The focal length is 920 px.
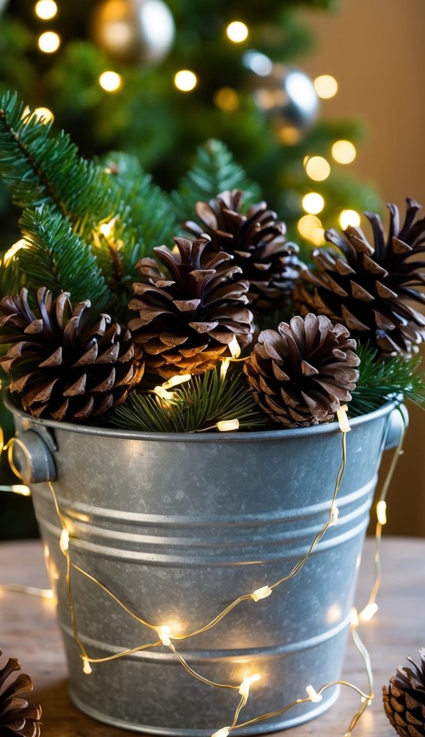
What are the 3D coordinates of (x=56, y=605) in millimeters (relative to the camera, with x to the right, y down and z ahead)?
(-104, 157, 615)

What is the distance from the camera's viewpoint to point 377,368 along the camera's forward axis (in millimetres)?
565

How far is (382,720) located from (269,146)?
3.23ft

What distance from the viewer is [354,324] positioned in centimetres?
57

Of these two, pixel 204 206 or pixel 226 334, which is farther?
pixel 204 206

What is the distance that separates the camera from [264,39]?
5.33 ft

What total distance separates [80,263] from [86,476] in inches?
5.1

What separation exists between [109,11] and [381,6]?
2.43ft

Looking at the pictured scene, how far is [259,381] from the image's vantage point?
0.50 metres

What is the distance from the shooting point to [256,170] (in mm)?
1503

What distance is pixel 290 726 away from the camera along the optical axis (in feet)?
1.91

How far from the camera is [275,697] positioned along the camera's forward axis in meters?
0.57

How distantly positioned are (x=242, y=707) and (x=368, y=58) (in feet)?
5.09

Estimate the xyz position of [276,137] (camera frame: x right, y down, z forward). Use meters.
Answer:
(0.11, -0.38, 1.50)

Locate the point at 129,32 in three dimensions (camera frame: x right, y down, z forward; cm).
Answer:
(-12, -47, 126)

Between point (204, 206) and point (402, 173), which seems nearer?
point (204, 206)

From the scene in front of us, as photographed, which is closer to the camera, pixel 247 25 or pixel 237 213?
pixel 237 213

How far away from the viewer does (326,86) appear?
1.81 meters

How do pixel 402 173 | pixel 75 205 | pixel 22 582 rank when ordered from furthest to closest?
1. pixel 402 173
2. pixel 22 582
3. pixel 75 205

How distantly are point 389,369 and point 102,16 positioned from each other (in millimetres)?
924

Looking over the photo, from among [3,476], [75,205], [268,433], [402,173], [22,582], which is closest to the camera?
[268,433]

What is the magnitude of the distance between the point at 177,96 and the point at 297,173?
0.24m

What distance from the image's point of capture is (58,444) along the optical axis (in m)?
0.54
